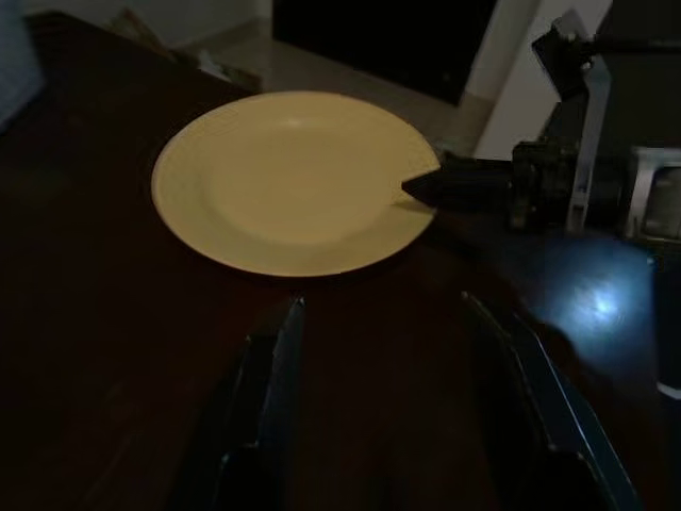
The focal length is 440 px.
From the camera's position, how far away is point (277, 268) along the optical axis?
262 millimetres

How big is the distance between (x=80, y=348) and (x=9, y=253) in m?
0.09

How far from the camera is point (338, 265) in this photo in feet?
0.88

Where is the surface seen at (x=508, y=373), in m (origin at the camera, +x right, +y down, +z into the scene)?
(0.029, 0.021, 0.077)

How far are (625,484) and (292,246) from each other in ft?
0.79

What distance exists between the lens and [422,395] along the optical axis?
9.03 inches

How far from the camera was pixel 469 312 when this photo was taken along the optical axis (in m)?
0.10

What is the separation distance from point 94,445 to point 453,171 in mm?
247

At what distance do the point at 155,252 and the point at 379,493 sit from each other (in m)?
0.19

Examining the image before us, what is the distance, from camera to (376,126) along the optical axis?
0.38 metres

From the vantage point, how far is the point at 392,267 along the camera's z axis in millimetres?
289

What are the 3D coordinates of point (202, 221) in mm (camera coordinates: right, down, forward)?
(-95, -21, 290)

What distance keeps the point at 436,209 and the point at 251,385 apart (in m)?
0.26

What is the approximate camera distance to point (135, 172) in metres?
0.34

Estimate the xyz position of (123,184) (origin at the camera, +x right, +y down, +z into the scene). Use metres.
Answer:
(-0.166, -0.052, 0.325)

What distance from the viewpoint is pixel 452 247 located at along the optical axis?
0.31m

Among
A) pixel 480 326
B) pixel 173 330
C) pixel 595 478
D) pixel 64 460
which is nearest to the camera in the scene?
pixel 595 478

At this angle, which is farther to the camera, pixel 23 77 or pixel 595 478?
pixel 23 77

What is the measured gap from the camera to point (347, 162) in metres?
0.36

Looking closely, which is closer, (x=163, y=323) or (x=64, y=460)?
(x=64, y=460)

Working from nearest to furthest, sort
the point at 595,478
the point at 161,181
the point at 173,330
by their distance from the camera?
the point at 595,478 → the point at 173,330 → the point at 161,181

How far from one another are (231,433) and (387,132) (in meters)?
0.34

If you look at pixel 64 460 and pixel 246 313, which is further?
pixel 246 313
